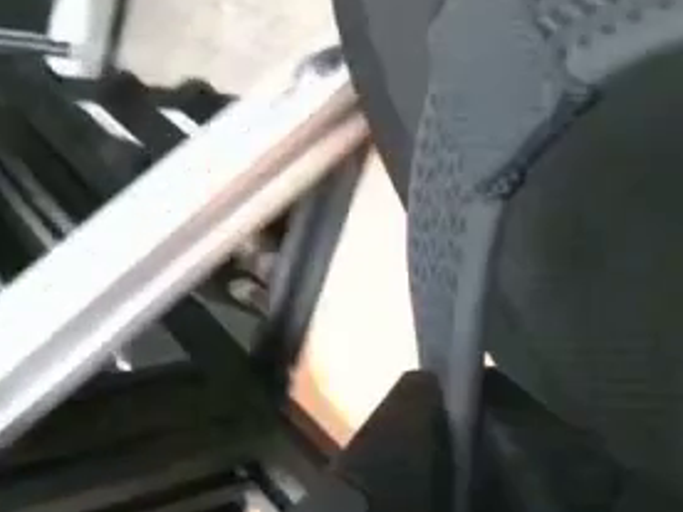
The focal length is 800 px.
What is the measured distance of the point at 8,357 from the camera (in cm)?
15.9

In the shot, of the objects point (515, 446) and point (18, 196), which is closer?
point (515, 446)

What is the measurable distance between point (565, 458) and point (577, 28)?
4.3 centimetres

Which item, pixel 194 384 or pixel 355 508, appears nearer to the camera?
pixel 355 508

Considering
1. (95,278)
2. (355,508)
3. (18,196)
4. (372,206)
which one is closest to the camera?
(355,508)

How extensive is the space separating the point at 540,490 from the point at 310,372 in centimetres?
15.1

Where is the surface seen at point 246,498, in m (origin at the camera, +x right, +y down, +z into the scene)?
(-0.024, 0.062, 0.204)

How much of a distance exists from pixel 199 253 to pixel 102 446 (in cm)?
5.2

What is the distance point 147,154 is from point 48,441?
0.182 metres

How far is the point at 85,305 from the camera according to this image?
0.520 ft

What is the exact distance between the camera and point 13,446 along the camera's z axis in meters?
0.171

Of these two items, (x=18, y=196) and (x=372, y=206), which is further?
(x=18, y=196)

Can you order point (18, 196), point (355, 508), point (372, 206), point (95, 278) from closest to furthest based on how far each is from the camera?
1. point (355, 508)
2. point (95, 278)
3. point (372, 206)
4. point (18, 196)

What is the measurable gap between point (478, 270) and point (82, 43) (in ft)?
6.651

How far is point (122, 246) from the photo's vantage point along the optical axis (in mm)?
160

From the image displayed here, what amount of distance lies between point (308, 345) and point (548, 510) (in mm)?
152

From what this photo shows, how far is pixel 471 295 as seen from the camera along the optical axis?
0.095 m

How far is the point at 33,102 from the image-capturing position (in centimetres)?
37.1

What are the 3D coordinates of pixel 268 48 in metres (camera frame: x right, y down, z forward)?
(-0.135, -0.388, 1.506)

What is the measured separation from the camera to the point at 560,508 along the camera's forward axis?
0.214 ft

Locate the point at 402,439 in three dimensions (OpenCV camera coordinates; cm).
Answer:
(0.6, 1.9, 8.0)

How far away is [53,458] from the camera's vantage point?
0.175 m

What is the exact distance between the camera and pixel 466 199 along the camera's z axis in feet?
0.305
